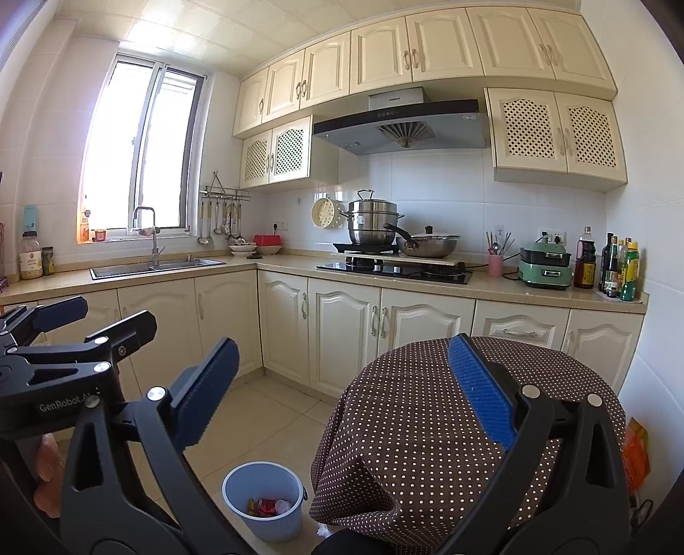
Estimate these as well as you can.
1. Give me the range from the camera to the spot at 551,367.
0.43 metres
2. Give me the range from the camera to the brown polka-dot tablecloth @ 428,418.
0.35 metres
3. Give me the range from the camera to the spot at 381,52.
1.12 metres
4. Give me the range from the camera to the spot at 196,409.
0.07 metres
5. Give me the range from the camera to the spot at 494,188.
1.30 metres
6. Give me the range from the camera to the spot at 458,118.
0.98 metres
